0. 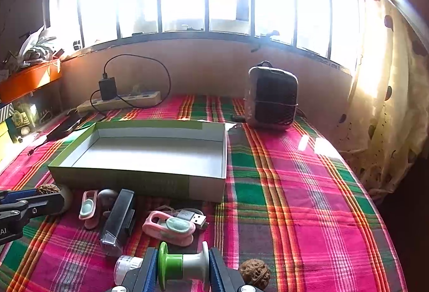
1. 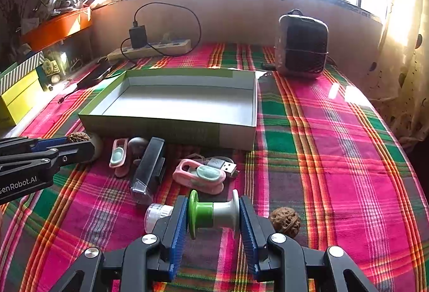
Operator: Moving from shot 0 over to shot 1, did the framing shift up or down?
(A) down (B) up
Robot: A
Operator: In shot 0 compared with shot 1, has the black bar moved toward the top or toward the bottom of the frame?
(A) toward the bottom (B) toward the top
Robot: A
